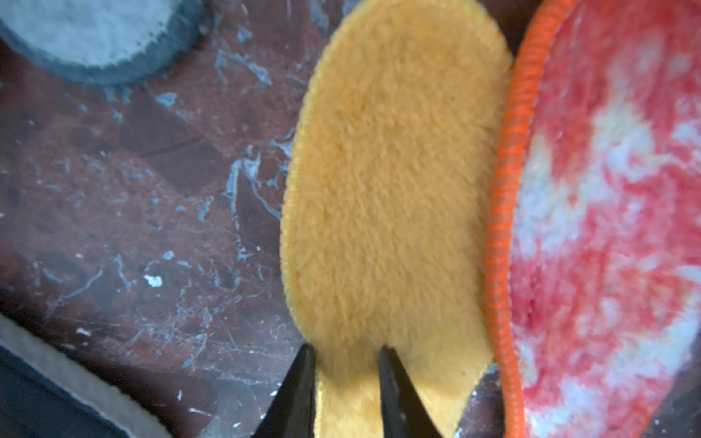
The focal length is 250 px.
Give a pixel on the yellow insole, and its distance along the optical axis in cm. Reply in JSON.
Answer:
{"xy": [390, 189], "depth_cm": 7.5}

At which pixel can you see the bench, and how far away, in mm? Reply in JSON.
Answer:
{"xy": [132, 227], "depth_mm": 85}

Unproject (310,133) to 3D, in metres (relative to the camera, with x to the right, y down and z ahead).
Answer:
(-0.011, -0.023, 0.071)

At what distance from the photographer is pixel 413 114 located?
0.228 feet

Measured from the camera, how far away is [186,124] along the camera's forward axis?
0.075 meters

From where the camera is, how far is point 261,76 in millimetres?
70

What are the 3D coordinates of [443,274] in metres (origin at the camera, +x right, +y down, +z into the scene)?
(0.030, 0.017, 0.079)

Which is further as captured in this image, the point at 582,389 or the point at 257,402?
the point at 257,402

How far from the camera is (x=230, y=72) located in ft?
0.229

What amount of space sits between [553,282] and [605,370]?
1.50 inches

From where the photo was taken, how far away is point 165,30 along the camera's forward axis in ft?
0.207

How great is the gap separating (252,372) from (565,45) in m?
0.146

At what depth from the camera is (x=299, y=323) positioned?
0.284ft

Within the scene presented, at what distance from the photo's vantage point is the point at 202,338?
9.9 centimetres

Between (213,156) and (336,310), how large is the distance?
61 millimetres

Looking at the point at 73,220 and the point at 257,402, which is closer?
the point at 73,220

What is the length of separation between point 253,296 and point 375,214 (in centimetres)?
5.5

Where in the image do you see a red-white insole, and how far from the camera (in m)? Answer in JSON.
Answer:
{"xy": [606, 227], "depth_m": 0.072}

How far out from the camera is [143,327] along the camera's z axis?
98mm
